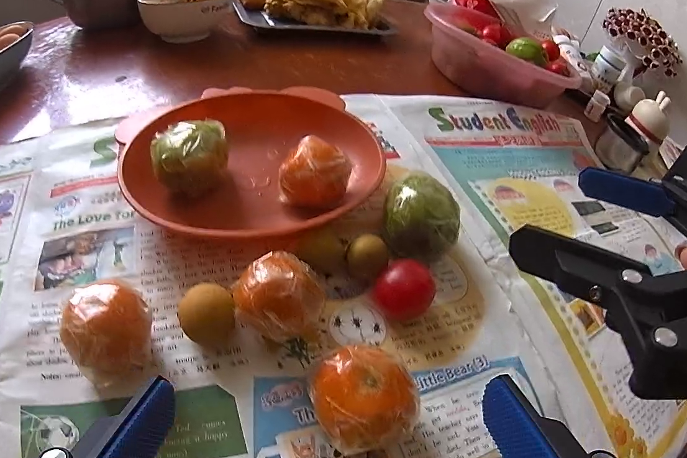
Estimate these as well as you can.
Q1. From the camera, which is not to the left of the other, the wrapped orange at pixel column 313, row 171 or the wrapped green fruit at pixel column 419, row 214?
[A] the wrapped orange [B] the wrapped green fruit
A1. B

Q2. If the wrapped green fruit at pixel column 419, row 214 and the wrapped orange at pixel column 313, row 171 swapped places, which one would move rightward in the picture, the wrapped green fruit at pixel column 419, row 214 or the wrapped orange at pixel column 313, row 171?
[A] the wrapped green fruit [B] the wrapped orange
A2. B

